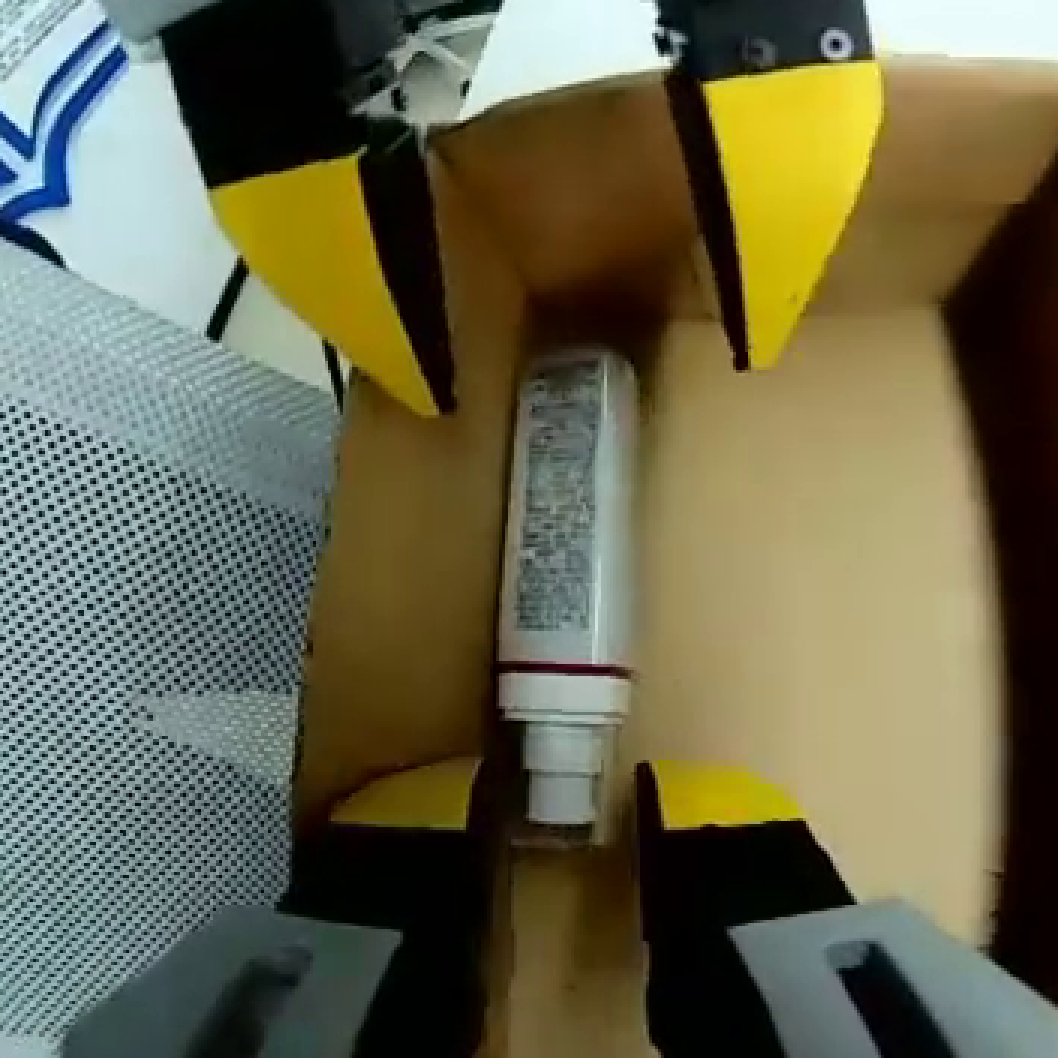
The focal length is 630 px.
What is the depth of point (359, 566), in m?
0.097
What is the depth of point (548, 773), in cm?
12.5
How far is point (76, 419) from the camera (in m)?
0.152
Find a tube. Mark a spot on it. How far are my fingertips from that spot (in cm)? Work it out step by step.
Where the fingertips would meet: at (611, 742), depth ≈ 12.8 cm
Tube: at (569, 542), depth ≈ 14.2 cm
Ahead = object depth - fingertip depth = 14.2 - 12.8 = 1.4 cm
Right of the fingertips ≈ -0.9 cm
Down from the fingertips ≈ -4.2 cm
Distance = √(ahead² + right² + down²) = √(1.4² + (-0.9)² + (-4.2)²) = 4.5 cm
